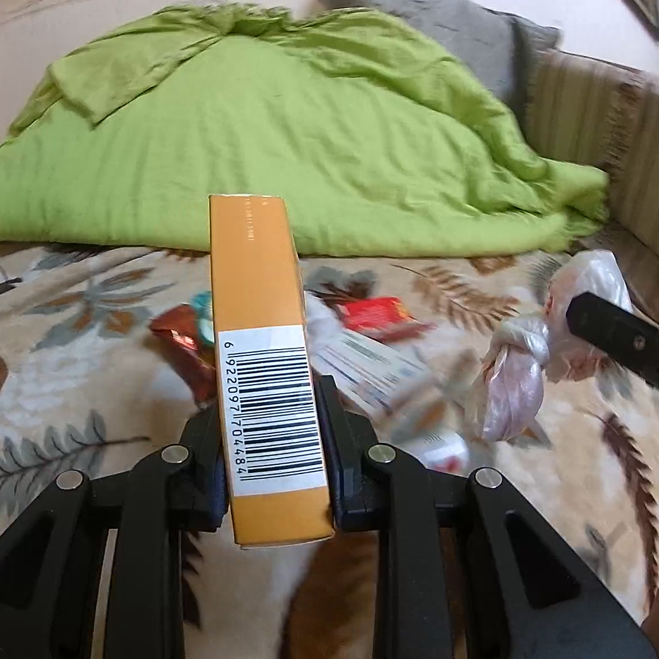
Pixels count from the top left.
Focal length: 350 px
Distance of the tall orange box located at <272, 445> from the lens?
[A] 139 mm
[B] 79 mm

B

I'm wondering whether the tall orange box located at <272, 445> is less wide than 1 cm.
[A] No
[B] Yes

A

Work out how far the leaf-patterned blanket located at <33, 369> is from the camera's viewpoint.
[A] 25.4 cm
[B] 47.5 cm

A

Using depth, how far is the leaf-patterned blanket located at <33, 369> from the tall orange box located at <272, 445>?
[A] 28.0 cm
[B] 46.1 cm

A

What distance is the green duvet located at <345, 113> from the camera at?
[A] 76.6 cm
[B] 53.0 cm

B

